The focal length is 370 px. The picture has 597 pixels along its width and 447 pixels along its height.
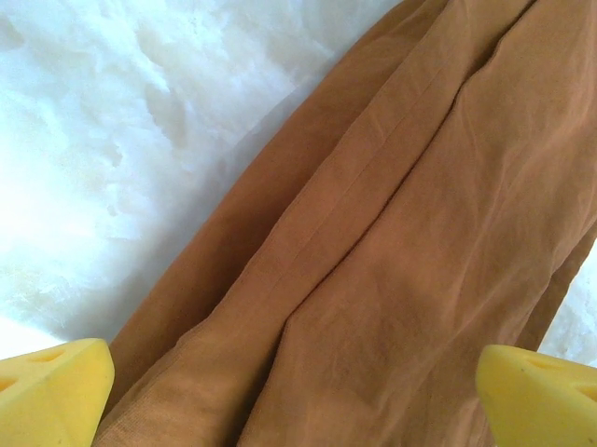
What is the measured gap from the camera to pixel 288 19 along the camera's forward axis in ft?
0.59

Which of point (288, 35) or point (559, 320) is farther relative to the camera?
point (559, 320)

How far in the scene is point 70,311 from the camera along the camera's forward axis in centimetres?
16.3

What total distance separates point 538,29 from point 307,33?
0.500 ft

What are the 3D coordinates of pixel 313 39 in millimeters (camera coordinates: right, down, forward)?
(11, -96, 188)

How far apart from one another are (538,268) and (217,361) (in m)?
0.24

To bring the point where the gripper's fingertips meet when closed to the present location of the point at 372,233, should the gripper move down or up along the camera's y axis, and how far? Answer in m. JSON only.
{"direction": "up", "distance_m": 0.031}

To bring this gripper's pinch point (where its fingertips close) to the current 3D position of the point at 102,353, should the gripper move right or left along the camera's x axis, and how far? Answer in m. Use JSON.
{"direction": "left", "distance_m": 0.049}

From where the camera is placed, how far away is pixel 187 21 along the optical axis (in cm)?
16.1

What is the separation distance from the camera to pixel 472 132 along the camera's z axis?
0.21 meters

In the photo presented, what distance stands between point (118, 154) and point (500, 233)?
237mm

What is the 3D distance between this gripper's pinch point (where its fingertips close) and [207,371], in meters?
0.08

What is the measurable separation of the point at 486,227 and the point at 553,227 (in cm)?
7.6

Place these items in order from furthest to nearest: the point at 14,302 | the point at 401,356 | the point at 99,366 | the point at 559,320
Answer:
the point at 559,320
the point at 401,356
the point at 14,302
the point at 99,366

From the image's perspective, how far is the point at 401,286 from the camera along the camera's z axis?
0.683ft

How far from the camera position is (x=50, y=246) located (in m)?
0.15

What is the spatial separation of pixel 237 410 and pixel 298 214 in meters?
0.10

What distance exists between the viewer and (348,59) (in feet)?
0.63

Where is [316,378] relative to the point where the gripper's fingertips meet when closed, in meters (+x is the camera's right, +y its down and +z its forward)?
(0.012, 0.046, 0.099)

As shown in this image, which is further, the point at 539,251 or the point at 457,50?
the point at 539,251

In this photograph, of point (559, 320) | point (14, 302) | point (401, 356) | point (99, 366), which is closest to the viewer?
point (99, 366)

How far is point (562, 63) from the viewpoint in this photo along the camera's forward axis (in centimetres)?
23.7

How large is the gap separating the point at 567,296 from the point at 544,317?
6.9cm

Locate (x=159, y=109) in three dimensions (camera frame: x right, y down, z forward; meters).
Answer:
(-0.059, -0.052, 0.163)

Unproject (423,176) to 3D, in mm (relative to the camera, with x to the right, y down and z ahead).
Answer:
(71, -27, 200)

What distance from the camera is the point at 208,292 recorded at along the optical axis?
0.554 ft

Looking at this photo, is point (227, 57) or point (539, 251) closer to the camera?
point (227, 57)
